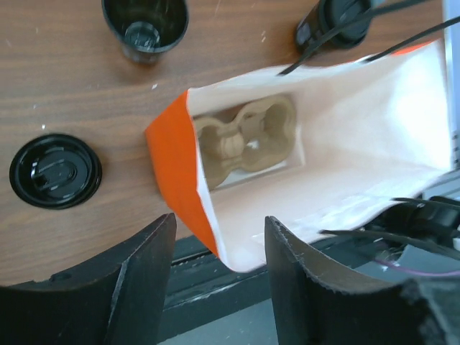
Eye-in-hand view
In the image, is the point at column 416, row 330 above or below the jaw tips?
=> below
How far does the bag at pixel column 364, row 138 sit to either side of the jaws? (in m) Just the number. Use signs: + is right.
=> 0.151
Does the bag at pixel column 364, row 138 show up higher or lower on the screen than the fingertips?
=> higher
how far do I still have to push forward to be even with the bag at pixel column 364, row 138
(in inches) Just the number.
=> 5.9
